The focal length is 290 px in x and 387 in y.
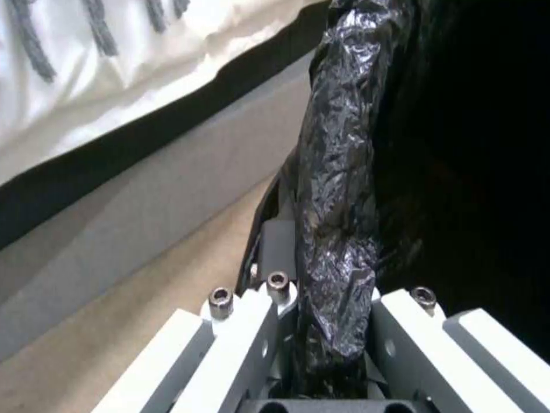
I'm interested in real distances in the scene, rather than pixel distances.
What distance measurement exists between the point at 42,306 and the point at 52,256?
0.234 ft

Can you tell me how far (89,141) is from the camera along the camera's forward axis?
333 mm

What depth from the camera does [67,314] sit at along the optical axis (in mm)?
477

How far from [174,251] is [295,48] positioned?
45.1 cm

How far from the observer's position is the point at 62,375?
0.432 m

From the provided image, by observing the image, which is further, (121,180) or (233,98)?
(233,98)

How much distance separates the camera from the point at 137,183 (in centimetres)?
46.7

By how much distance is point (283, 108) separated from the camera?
689 millimetres

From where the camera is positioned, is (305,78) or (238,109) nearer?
(238,109)

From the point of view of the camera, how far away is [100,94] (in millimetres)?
311

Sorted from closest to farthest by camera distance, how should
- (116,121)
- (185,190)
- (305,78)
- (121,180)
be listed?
1. (116,121)
2. (121,180)
3. (185,190)
4. (305,78)

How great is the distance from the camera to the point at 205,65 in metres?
0.393

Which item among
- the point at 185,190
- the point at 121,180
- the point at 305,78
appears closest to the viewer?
the point at 121,180

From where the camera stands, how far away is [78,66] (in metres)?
0.274

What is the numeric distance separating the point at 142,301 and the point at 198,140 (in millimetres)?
240

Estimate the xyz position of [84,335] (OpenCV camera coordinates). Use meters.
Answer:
(-0.314, 0.159, 0.468)

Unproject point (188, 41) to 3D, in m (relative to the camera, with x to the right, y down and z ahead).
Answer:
(-0.105, -0.150, 0.346)

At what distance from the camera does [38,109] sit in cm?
26.8

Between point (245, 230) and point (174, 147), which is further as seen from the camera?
point (245, 230)

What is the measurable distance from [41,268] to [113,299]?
0.120 metres

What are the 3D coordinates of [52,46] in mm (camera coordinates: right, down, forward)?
(-197, -106, 253)

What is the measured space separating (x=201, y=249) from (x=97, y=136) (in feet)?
0.953

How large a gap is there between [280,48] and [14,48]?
0.482 metres
